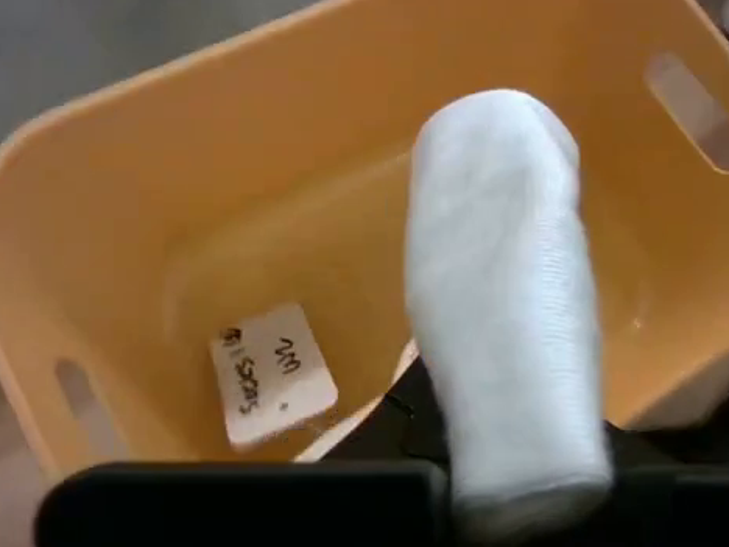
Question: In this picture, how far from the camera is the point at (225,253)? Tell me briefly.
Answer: I'd estimate 8 inches.

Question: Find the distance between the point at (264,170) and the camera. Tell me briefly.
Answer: Its depth is about 7 inches.

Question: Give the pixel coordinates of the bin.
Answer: (103,197)

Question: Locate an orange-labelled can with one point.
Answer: I don't see the orange-labelled can anywhere in the frame.

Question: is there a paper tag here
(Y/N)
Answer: Y.

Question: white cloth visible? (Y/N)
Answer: Y.

